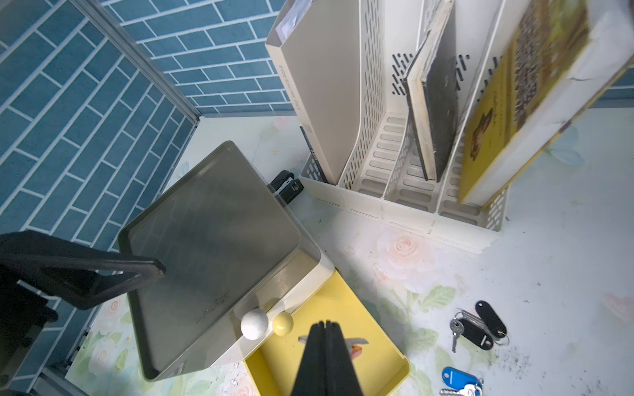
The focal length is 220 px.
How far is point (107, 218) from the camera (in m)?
0.60
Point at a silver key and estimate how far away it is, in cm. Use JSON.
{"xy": [456, 326], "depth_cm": 34.0}
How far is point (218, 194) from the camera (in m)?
0.29
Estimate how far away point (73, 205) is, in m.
0.53
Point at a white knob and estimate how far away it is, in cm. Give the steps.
Position in the image: (254, 325)
Opposite edges: (241, 329), (267, 319)
Size in the image = sqrt((267 - 241)^2 + (329 - 319)^2) = 28 px
Actual size: about 2.8 cm
Distance = focal length * actual size / size in the image = 220 * 2.8 / 28 = 22.0 cm
